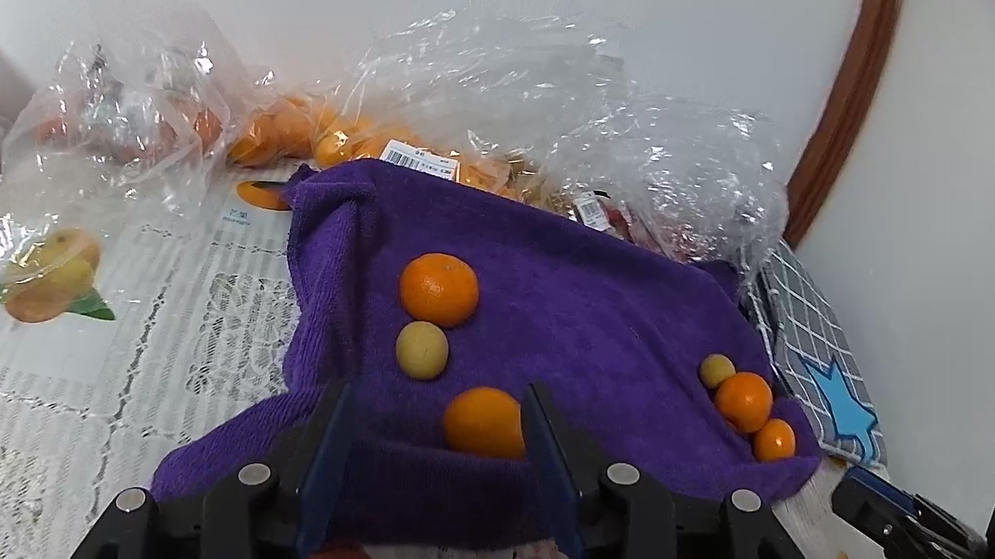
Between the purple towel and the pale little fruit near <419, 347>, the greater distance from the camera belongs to the purple towel.
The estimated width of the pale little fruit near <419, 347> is 0.02 m.
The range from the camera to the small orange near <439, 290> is 0.21 m.
